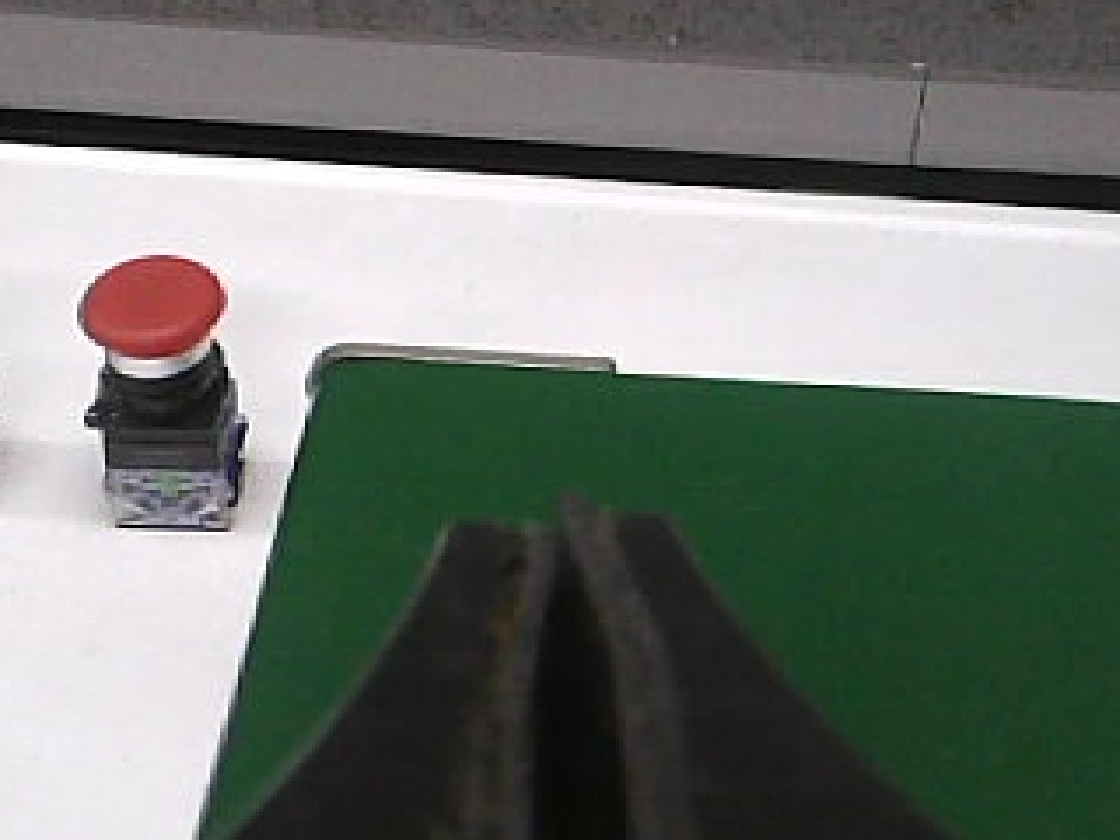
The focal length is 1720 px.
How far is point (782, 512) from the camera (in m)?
0.412
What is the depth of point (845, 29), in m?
0.592
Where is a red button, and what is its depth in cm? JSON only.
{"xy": [159, 306], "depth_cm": 46.1}
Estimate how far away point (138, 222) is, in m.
0.615
